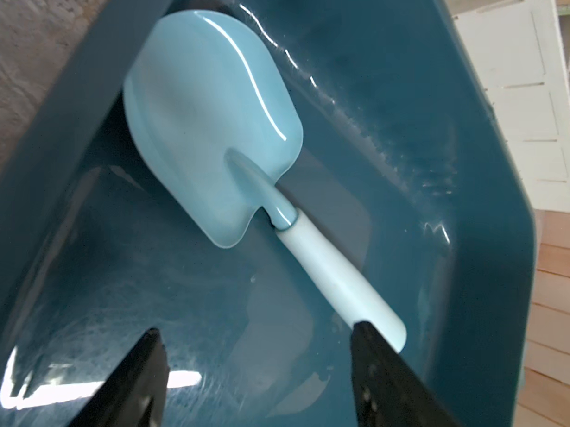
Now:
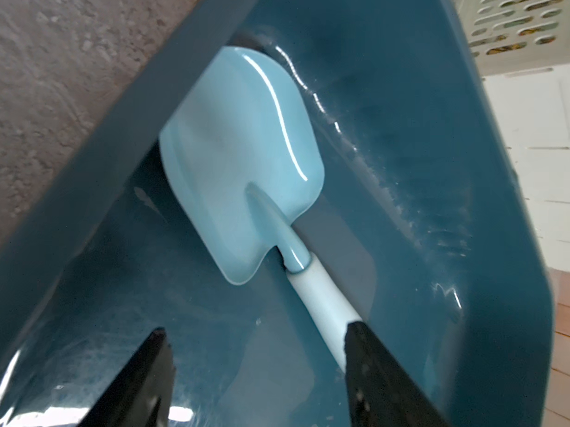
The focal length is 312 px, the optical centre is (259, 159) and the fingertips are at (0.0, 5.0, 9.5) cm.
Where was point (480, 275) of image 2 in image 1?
[467, 211]
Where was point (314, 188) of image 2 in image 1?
[295, 146]
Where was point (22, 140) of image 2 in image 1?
out of view
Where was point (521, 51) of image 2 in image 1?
out of view
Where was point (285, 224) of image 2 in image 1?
[269, 185]
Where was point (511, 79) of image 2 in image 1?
[483, 14]
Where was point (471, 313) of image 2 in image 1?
[459, 246]
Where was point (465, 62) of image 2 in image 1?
[434, 1]
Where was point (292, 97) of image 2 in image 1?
[261, 56]
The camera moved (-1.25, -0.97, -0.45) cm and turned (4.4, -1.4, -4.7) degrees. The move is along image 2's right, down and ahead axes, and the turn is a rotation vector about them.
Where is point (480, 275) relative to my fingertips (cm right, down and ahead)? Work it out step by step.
Match in image 1: (467, 211)
Lens distortion: small, but non-square pixels can throw off triangulation
Estimated depth ~ 23.5 cm
Right of the camera ~ 16.7 cm
Down from the camera ~ 8.2 cm
From the fingertips = (right, down, depth) - fingertips = (16.7, 8.2, 23.5) - (0.0, 5.0, 9.5) = (16.7, 3.2, 14.0) cm
Between the fingers? no
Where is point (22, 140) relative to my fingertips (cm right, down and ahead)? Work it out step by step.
Match in image 1: out of view, so can't triangulate
Estimated depth ~ 9.6 cm
Right of the camera = (x - centre x) * depth / focal length = (22 - 259) * 9.6 / 312 = -7.3 cm
Down from the camera = (y - centre y) * depth / focal length = (140 - 159) * 9.6 / 312 = -0.6 cm
From the fingertips = (right, down, depth) - fingertips = (-7.3, -0.6, 9.6) - (0.0, 5.0, 9.5) = (-7.3, -5.6, 0.1) cm
Between the fingers? no
